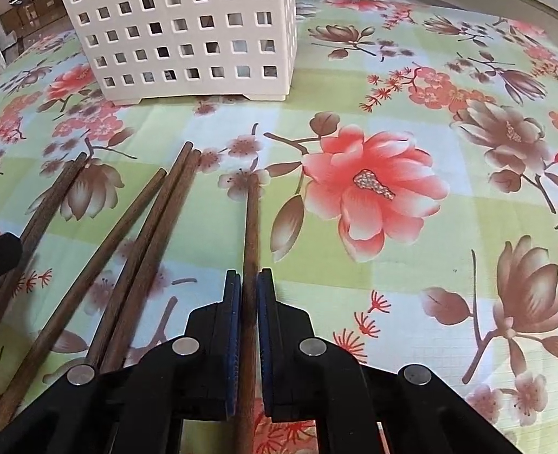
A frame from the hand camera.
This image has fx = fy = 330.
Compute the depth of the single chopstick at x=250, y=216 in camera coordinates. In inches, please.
Approx. 6 in.
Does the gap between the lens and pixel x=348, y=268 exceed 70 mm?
Yes.
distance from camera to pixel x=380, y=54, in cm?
Approx. 25 cm.
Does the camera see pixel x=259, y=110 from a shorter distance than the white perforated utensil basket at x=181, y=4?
No.
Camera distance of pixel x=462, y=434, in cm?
Approx. 5 cm.
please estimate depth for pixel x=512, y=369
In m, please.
Approx. 0.10 m.
